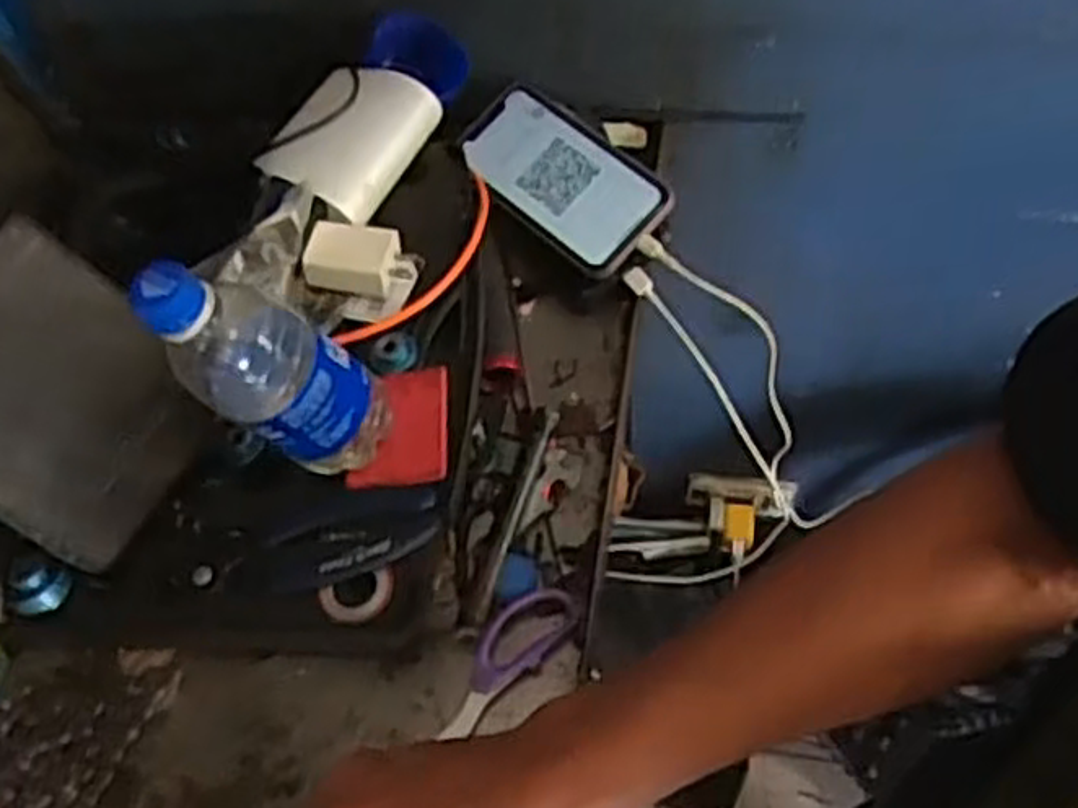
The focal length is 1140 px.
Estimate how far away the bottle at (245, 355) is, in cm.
57.6
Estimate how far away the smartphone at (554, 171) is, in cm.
76.2
